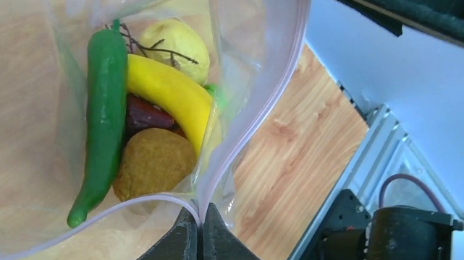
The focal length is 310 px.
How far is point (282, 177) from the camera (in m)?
0.416
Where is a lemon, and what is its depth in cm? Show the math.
Pixel: (174, 43)
Endpoints: (145, 29), (210, 62)
Size in pixels = √((210 − 145)² + (62 − 29)²) = 73 px
Real size ≈ 7.3 cm
Distance from the camera = focal length × real size / size in pixels = 310 × 7.3 / 73 = 31.0 cm
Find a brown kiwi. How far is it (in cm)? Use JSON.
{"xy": [153, 162], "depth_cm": 24.6}
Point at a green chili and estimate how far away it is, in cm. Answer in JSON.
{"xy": [101, 119], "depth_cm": 24.7}
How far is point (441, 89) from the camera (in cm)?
49.7
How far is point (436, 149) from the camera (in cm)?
56.7
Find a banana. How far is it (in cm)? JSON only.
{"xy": [170, 90], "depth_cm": 26.3}
